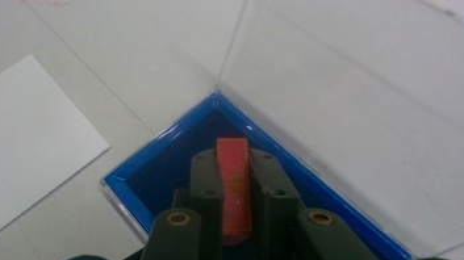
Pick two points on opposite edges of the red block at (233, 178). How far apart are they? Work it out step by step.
True size: about 3.9 cm
Endpoints: (232, 138), (236, 244)
Size in the image = sqrt((236 - 232)^2 + (244 - 138)^2) = 106 px
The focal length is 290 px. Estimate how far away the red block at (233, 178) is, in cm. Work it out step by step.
Depth = focal length * true size / size in the image = 290 * 3.9 / 106 = 10.7 cm
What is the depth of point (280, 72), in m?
0.196
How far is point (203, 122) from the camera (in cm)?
16.4
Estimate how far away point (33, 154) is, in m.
0.176
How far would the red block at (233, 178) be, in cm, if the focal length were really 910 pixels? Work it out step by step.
Depth = focal length * true size / size in the image = 910 * 3.9 / 106 = 33.5 cm
